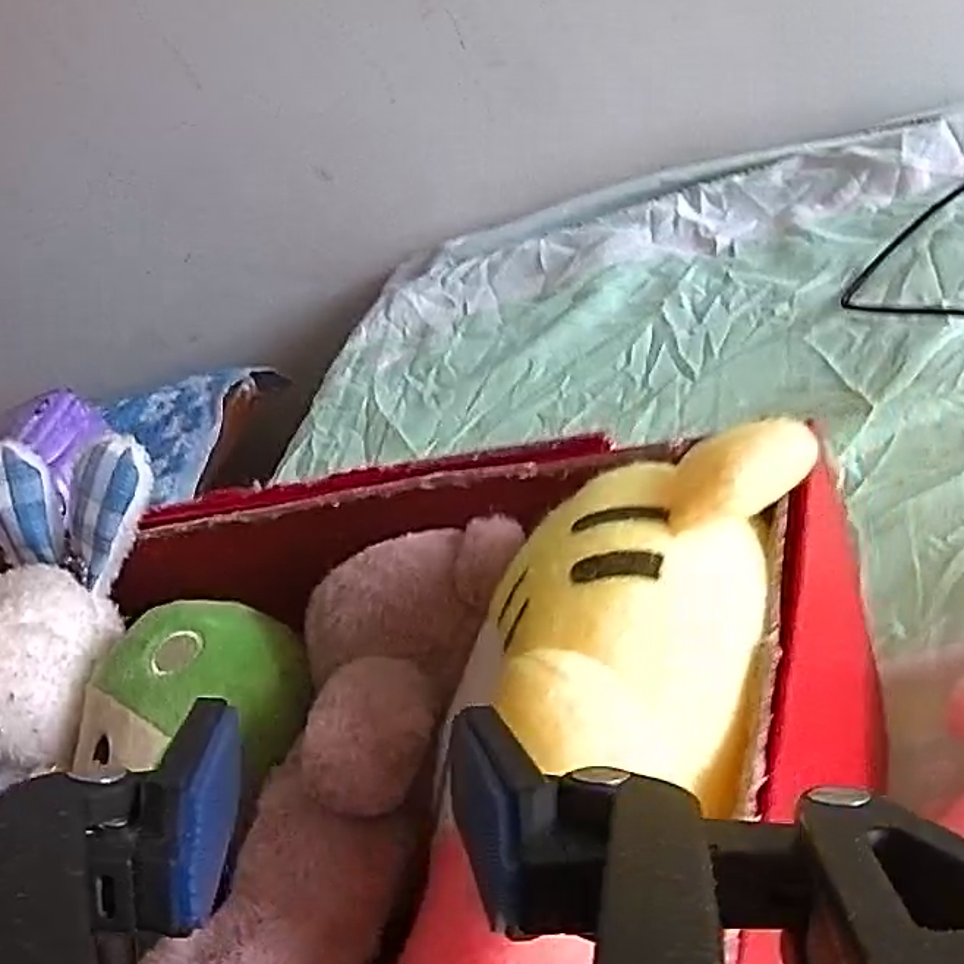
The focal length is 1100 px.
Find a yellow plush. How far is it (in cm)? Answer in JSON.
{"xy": [629, 614], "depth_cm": 19.0}
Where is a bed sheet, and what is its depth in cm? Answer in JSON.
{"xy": [679, 302], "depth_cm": 54.5}
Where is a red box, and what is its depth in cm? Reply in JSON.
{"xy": [262, 547], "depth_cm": 33.2}
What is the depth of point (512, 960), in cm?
16.8
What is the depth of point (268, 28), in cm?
67.6
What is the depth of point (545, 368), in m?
0.56
